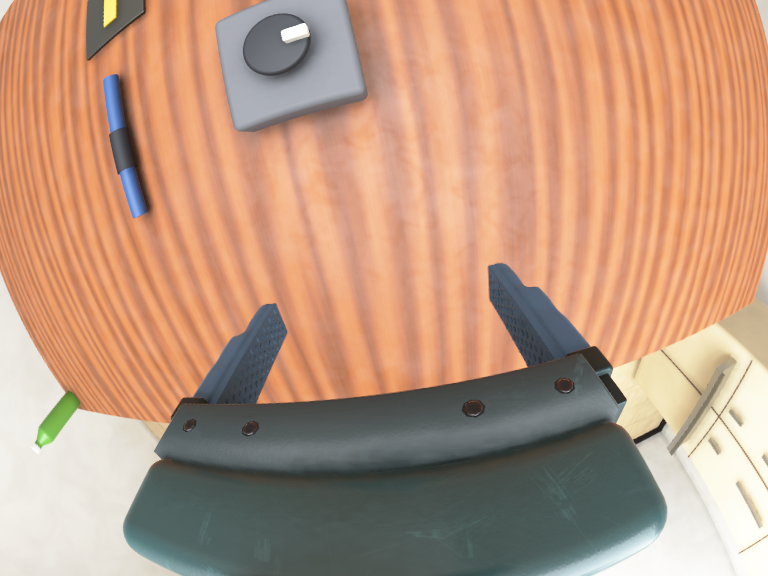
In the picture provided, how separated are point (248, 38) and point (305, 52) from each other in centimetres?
6.1

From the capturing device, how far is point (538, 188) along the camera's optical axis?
1.051 ft

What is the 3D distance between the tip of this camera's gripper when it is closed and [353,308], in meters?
0.248

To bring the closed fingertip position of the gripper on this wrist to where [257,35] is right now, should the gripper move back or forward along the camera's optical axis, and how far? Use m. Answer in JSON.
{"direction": "forward", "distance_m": 0.035}

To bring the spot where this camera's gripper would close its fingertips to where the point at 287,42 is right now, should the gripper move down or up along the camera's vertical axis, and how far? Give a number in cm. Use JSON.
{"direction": "up", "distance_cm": 22.2}

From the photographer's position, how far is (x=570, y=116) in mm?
276

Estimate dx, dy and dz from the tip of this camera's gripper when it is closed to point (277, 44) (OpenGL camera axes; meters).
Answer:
(-0.094, 0.224, -0.041)

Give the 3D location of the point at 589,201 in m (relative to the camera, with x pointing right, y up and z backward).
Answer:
(0.274, 0.115, -0.323)

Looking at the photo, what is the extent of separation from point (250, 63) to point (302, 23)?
0.059 metres

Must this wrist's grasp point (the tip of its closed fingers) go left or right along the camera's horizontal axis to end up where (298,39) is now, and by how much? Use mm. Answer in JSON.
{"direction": "left", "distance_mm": 74}

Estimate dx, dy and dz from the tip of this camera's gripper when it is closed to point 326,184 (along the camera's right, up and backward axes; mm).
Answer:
(-64, 125, -171)

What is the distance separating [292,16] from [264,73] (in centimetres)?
6.1

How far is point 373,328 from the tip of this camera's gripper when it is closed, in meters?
0.263

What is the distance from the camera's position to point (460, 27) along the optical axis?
0.777 ft

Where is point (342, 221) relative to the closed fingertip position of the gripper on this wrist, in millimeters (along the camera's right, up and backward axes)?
(-47, 85, -191)

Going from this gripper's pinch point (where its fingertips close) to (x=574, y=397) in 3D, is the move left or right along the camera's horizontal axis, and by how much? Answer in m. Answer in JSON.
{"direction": "right", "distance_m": 0.040}

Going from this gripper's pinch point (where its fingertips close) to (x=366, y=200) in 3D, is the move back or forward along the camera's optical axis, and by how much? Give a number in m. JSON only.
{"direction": "forward", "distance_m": 0.180}

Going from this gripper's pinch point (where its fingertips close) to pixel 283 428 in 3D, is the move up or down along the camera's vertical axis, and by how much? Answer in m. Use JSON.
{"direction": "down", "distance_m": 0.025}

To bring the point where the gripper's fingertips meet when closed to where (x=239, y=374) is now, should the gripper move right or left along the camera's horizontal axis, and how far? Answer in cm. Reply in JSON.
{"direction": "left", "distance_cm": 5.6}

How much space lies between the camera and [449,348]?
1.400 feet
